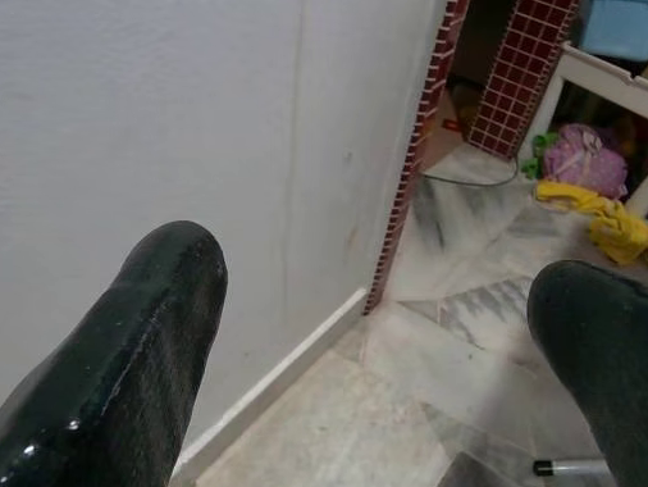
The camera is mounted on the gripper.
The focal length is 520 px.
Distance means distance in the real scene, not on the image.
Input: Let me check the distance from the spot at pixel (x=131, y=115) to the spot at pixel (x=392, y=312).
Output: 84.2 centimeters
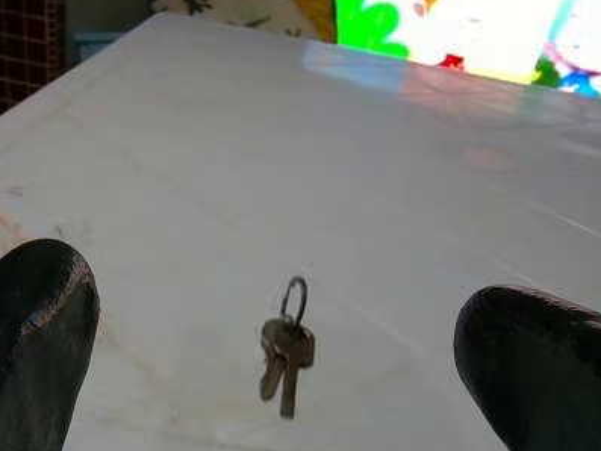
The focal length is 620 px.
Input: Let me check the distance from the spot at pixel (x=143, y=315) to the keys at (x=283, y=347).
Output: 6.7 centimeters
